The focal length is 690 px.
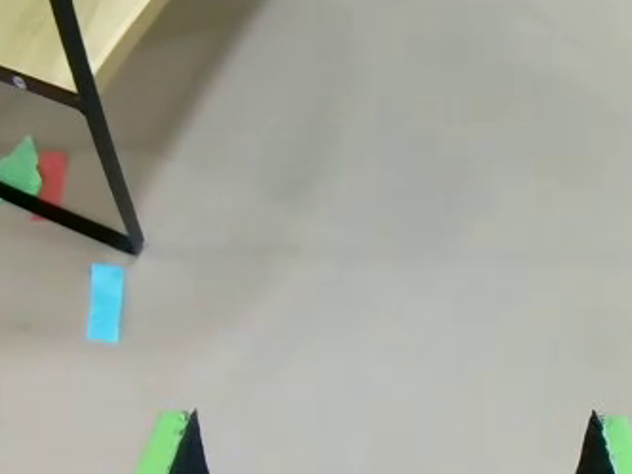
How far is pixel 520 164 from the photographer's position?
480 millimetres

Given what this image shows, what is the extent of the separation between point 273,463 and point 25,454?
0.15 metres

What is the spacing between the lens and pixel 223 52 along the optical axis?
50.8 centimetres

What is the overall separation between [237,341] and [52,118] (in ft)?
0.70

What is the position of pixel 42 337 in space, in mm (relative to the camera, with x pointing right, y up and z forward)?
(-169, -62, 402)

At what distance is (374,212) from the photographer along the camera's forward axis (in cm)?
45.6

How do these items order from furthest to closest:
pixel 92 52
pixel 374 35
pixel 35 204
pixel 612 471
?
pixel 374 35, pixel 35 204, pixel 92 52, pixel 612 471

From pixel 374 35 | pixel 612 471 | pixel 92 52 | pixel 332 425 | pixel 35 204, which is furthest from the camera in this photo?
pixel 374 35

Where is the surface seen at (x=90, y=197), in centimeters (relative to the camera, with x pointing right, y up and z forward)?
(-15.1, 2.6, 44.7)

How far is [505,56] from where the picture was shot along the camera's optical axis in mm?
527

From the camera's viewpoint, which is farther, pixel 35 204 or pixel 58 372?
pixel 35 204

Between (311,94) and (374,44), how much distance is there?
70mm

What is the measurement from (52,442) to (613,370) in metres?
0.35

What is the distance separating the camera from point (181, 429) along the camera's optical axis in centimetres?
13.5

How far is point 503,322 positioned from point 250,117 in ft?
0.73

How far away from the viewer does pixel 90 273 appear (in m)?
0.42

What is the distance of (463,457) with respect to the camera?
1.269ft

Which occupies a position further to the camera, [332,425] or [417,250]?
[417,250]

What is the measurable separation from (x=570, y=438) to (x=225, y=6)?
16.03 inches

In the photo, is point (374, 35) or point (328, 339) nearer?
point (328, 339)

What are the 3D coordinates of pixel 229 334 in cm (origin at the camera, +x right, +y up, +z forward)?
(-5.3, -5.8, 41.3)

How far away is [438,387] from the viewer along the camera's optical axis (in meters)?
0.41

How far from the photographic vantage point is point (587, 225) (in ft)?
1.51
